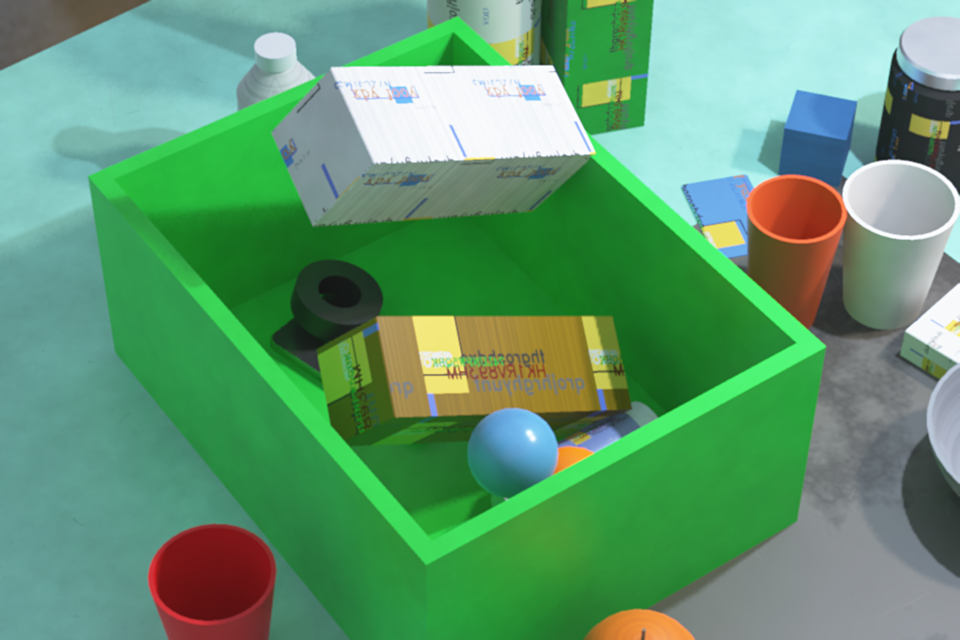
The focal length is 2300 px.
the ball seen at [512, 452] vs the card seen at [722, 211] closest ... the ball
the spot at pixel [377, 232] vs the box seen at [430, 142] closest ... the box seen at [430, 142]
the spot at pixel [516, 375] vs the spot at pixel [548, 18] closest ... the spot at pixel [516, 375]
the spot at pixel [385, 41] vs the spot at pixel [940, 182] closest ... the spot at pixel [940, 182]
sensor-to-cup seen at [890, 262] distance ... 1.6 m
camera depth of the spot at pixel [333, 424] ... 1.5 m
